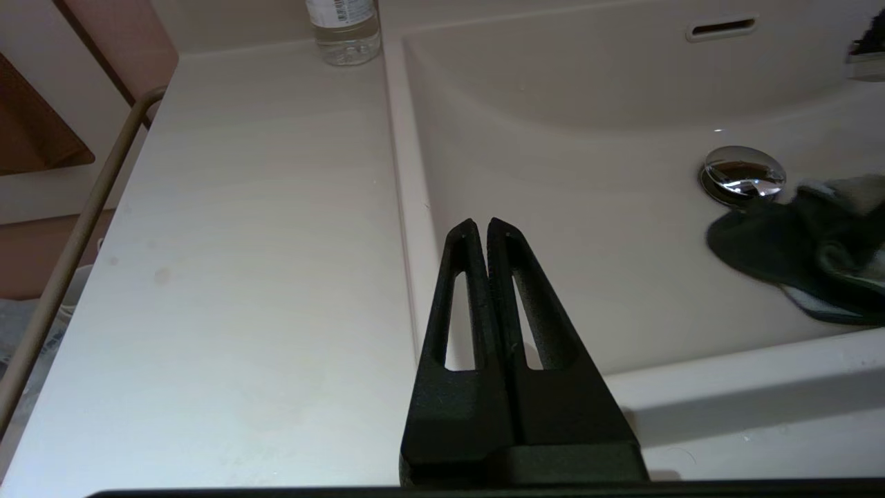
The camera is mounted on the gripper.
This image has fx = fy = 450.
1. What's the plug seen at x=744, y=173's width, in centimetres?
approx. 7.4 centimetres
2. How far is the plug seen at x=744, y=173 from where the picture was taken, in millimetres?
approx. 406 millimetres
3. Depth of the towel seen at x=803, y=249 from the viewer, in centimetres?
approx. 34.0 centimetres
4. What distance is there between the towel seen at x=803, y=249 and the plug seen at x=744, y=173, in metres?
approx. 0.097 metres
